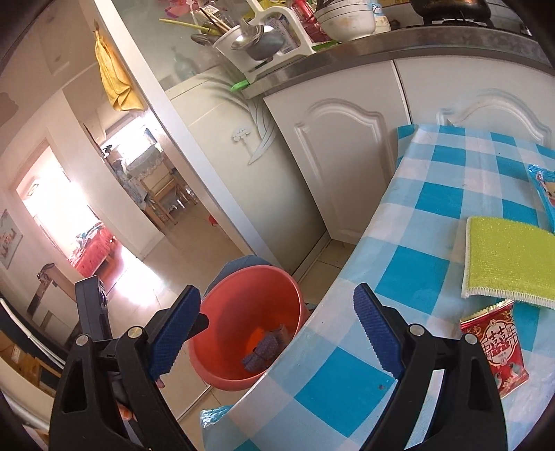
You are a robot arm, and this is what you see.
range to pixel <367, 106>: 39.1 centimeters
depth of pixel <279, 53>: 39.7 centimeters
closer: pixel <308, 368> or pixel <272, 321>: pixel <308, 368>
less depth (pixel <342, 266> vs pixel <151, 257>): pixel <342, 266>
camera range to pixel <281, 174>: 78.3 centimeters
